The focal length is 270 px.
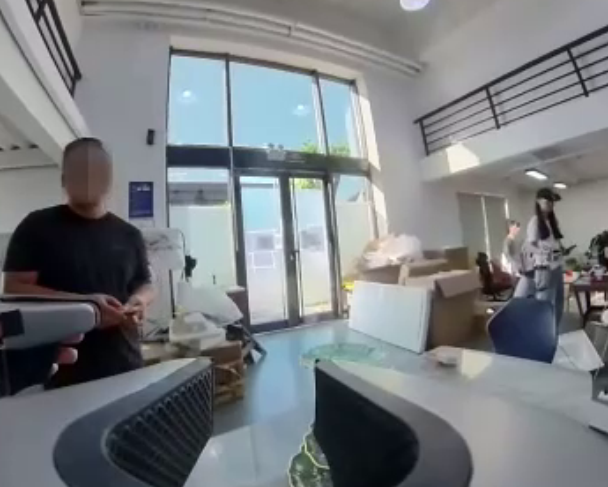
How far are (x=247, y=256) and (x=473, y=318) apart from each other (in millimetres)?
2901

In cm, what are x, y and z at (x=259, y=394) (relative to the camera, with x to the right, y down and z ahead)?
(-33.6, 124.9, 203.0)

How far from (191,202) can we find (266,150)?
4.225ft

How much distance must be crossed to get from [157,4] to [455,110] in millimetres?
4799

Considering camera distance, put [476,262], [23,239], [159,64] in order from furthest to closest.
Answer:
[476,262], [159,64], [23,239]

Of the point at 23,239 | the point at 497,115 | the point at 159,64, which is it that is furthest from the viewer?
the point at 497,115

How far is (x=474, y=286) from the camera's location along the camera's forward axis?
287.3 cm

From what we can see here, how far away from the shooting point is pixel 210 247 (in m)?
3.206

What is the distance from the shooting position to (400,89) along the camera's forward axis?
182.78 inches

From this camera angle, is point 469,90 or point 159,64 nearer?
point 159,64

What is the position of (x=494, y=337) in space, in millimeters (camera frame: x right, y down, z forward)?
(1152, 566, 1429)

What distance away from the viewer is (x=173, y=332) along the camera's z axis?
1877 mm

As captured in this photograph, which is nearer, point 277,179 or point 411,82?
point 277,179

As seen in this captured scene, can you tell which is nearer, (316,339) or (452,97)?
(316,339)

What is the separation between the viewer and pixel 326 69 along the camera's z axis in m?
4.091

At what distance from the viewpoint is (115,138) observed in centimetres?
245.8

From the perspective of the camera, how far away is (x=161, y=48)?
8.836ft

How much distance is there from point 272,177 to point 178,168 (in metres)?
1.287

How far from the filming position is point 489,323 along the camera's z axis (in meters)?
1.459

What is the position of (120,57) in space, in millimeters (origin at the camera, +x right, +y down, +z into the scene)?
(-2248, -2362, 2435)

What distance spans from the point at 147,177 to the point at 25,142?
1.487 metres

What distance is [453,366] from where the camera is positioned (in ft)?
2.969

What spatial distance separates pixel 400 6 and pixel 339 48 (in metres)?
1.713
